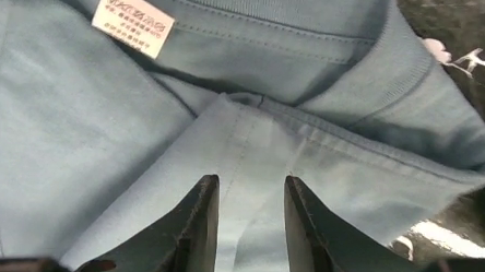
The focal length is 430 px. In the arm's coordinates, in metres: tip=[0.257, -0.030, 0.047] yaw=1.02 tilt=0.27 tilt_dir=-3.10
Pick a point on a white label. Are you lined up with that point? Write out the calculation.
White label: at (123, 16)
Going straight down, the gripper lands at: (259, 146)
Error right in the image ~ -0.047 m
Error up in the image ~ 0.048 m
Image right, in the arm's axes = (cos(yaw), sin(yaw)) = (cos(1.02), sin(1.02)) = (0.523, 0.852)
Image up, in the arm's axes = (-sin(yaw), cos(yaw)) = (-0.852, 0.523)
Move = error right * image right + error up * image up = -0.047 * (0.523, 0.852) + 0.048 * (-0.852, 0.523) = (-0.065, -0.015) m
New position = tip + move = (0.257, -0.030) + (-0.065, -0.015) = (0.192, -0.045) m
Length of the move = sqrt((-0.065)**2 + (-0.015)**2) = 0.067 m
Lined up (within 0.02 m)? 0.067 >= 0.02, so no
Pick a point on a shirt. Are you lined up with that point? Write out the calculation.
Shirt: at (52, 140)
Going straight down, the gripper lands at: (259, 146)
Error right in the image ~ -0.099 m
Error up in the image ~ -0.017 m
Image right, in the arm's axes = (cos(yaw), sin(yaw)) = (cos(1.02), sin(1.02)) = (0.523, 0.852)
Image up, in the arm's axes = (-sin(yaw), cos(yaw)) = (-0.852, 0.523)
Move = error right * image right + error up * image up = -0.099 * (0.523, 0.852) + (-0.017) * (-0.852, 0.523) = (-0.037, -0.093) m
New position = tip + move = (0.257, -0.030) + (-0.037, -0.093) = (0.220, -0.123) m
Length of the move = sqrt((-0.037)**2 + (-0.093)**2) = 0.100 m
Lined up (within 0.02 m)? 0.100 >= 0.02, so no
